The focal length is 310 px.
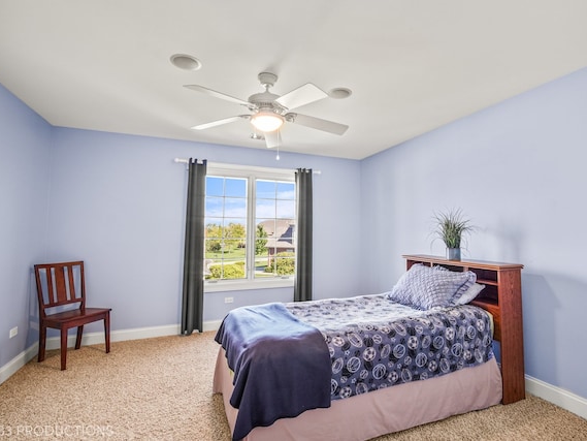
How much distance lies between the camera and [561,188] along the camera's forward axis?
7.69 ft

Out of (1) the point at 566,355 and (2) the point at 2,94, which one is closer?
(1) the point at 566,355

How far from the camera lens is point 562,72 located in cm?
230

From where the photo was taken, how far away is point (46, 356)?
341 centimetres

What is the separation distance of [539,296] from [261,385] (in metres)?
2.39

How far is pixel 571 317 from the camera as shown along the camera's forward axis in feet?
7.46

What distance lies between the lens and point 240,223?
4530 mm

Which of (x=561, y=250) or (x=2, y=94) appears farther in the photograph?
(x=2, y=94)

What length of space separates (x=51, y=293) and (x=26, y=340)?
52cm

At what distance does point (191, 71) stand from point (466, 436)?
329 centimetres

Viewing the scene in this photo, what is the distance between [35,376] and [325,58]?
3.78 m

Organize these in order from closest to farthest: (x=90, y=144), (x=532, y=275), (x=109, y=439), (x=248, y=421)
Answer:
1. (x=248, y=421)
2. (x=109, y=439)
3. (x=532, y=275)
4. (x=90, y=144)

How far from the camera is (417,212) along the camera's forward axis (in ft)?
12.7

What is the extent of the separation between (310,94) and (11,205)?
299 cm

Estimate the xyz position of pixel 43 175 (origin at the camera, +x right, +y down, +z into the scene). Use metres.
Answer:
(-2.82, -0.51, 3.59)

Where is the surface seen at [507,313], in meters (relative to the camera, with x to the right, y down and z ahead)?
(1.73, 0.75, 2.40)

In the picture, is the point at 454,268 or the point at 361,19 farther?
the point at 454,268

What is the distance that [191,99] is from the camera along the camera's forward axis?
2.91 m

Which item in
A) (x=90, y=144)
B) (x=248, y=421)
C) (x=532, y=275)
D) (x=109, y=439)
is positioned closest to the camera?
(x=248, y=421)

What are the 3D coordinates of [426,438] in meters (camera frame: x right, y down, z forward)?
(0.89, 1.45, 1.99)

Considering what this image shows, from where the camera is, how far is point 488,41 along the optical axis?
6.39ft

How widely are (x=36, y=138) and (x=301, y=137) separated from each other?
2932 millimetres

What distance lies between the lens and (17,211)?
308cm
